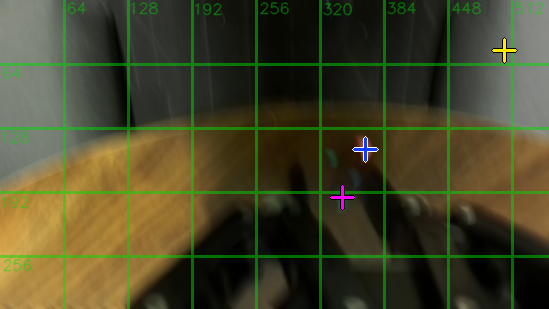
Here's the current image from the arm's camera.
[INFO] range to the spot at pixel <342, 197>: 17.1 cm
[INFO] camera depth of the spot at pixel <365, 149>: 16.4 cm
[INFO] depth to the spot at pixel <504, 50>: 80.3 cm
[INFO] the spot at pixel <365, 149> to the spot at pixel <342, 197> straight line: 2.9 cm
